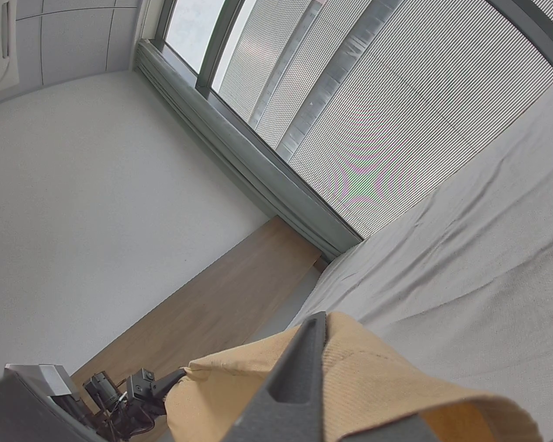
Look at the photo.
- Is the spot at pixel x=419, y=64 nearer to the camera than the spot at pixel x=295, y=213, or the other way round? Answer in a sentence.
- The nearer one is the spot at pixel x=419, y=64.
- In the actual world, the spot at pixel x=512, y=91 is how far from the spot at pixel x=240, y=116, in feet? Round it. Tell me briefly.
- 5 ft or so.
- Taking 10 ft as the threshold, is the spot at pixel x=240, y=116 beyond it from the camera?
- no
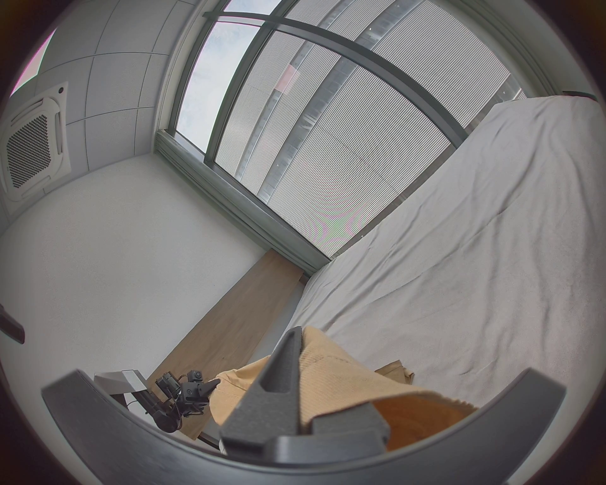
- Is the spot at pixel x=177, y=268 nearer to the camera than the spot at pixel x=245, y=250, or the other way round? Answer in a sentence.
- The nearer one is the spot at pixel x=177, y=268.
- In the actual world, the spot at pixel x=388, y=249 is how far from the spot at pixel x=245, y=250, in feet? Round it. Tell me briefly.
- 4 ft or so.
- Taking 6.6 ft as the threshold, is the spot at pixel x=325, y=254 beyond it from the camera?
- no
